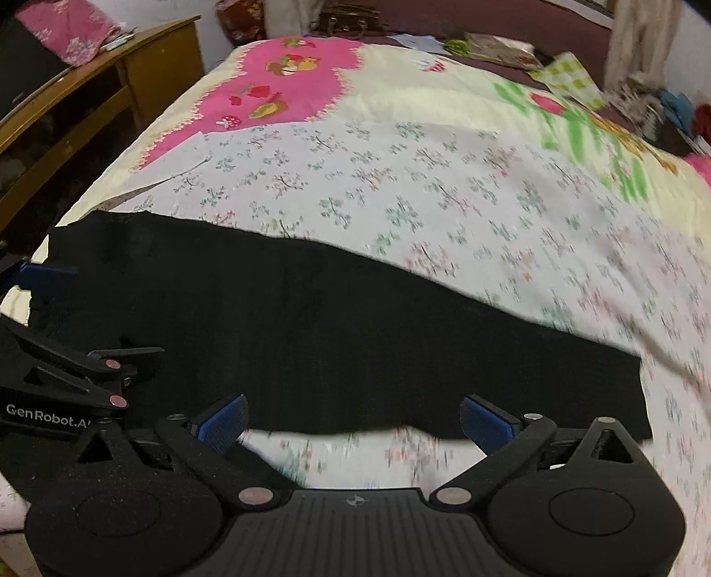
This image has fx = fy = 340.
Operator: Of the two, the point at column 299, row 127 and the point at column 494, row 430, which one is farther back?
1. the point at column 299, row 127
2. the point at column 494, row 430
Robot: 1
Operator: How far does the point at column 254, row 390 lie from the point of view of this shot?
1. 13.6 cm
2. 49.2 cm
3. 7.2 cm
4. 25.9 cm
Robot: 4
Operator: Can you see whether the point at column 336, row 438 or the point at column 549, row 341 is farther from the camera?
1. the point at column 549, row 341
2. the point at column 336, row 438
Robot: 1
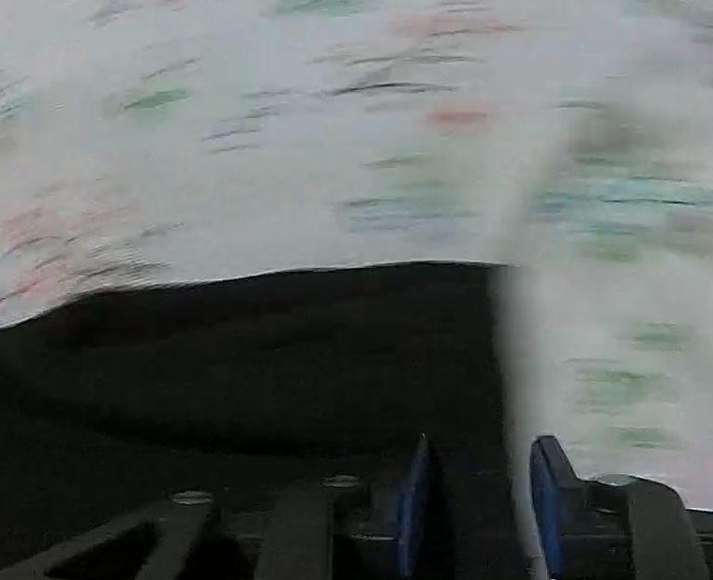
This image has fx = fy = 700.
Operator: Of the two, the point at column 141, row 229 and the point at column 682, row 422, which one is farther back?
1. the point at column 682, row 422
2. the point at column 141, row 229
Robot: 2
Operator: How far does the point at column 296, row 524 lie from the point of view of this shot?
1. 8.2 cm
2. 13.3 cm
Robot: 1
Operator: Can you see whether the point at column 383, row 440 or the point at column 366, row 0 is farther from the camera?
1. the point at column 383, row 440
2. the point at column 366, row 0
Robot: 2
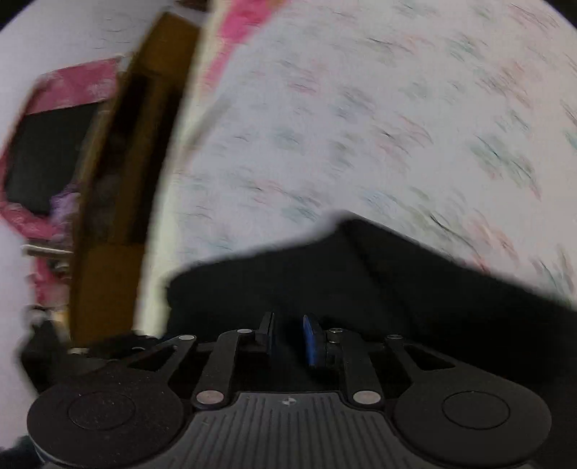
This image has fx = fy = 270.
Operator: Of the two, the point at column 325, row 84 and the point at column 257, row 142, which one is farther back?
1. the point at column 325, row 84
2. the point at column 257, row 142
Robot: 2
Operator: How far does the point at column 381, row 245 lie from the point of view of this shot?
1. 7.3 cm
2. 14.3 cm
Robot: 2
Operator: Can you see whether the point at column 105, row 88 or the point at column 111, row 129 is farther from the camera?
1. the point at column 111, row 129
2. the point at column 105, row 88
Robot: 2
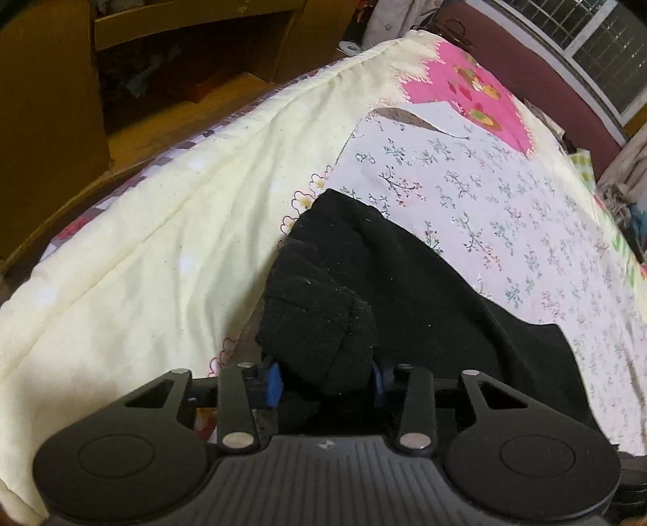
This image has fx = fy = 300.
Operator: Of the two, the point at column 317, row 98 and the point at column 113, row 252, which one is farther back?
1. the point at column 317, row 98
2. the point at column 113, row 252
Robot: 1
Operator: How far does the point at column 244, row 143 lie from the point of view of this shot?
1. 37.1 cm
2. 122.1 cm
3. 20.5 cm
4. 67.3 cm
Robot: 3
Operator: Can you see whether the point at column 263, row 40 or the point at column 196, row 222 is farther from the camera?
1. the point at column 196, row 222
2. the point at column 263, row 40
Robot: 2
